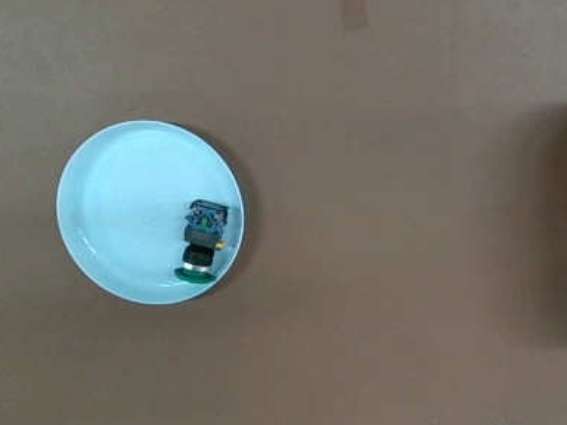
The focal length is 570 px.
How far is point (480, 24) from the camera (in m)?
0.538
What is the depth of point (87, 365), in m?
0.613
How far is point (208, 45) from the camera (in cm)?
54.4
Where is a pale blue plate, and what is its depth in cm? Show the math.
Position in the image: (129, 185)
Endpoints: (56, 212), (242, 212)
Apparent size = 242 - 56 = 186 px
Actual size: about 18.3 cm
Distance from the camera = focal length * actual size / apparent size = 570 * 18.3 / 186 = 56.1 cm
